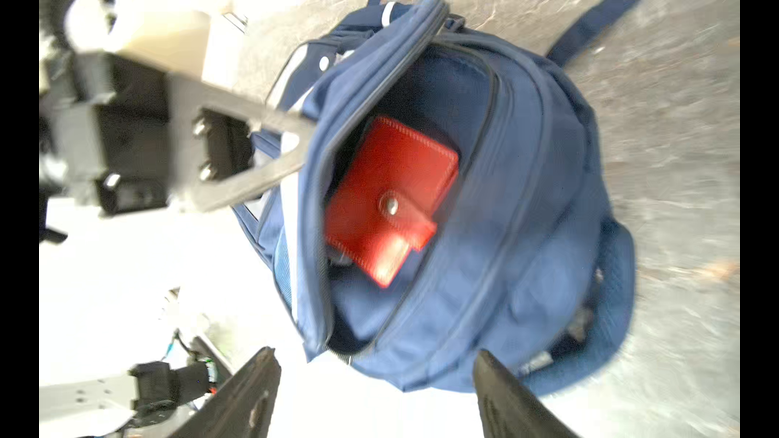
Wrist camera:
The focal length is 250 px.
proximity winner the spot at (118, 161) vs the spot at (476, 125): the spot at (118, 161)
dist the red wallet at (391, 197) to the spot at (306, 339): 0.090 m
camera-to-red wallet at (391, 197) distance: 0.137 m
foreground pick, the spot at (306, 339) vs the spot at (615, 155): the spot at (306, 339)
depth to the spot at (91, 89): 0.104 m
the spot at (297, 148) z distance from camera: 0.129 m
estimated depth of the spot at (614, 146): 0.223 m
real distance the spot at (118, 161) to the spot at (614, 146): 0.351 m
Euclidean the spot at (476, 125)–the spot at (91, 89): 0.180 m
